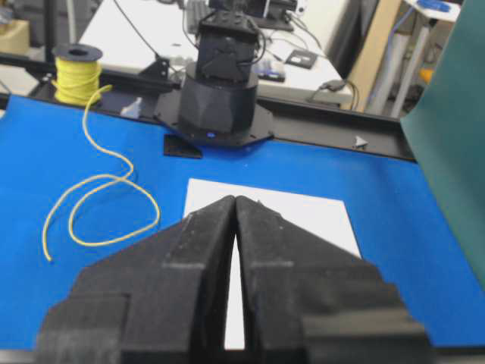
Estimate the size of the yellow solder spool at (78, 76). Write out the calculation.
Real span ≈ 10.3 cm
Endpoints: (78, 44), (78, 105)
Span in the image = 105 - 44 = 61 px
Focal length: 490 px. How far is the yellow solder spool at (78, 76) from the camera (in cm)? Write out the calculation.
Depth = focal length * real span / span in the image = 490 * 10.3 / 61 = 82.7 cm
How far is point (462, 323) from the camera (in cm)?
52.8
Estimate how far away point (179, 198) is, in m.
0.632
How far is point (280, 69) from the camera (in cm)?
117.7
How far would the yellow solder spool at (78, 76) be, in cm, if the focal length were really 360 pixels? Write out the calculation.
Depth = focal length * real span / span in the image = 360 * 10.3 / 61 = 60.8 cm
